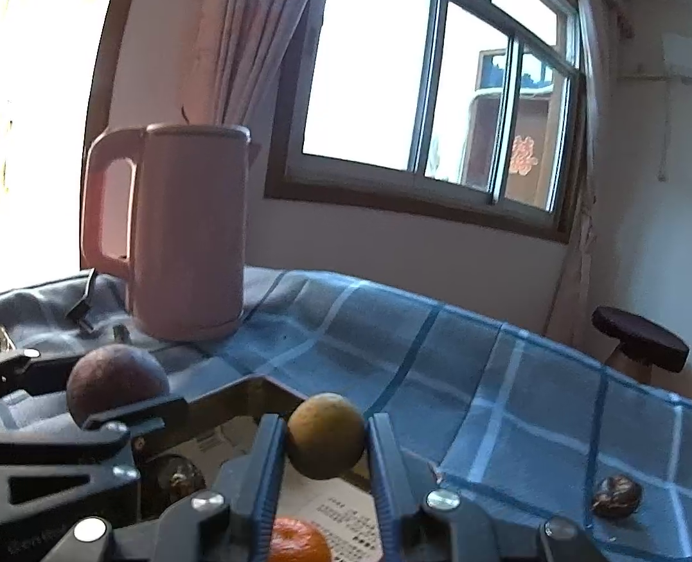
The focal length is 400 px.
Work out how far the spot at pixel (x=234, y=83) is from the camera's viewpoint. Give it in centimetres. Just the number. 91.7
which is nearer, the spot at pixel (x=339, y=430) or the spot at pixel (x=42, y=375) spot at pixel (x=339, y=430)
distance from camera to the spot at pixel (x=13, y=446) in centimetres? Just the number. 7.8
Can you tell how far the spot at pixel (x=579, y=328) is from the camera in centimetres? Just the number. 216.1
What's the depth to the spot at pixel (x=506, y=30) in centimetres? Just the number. 155.2
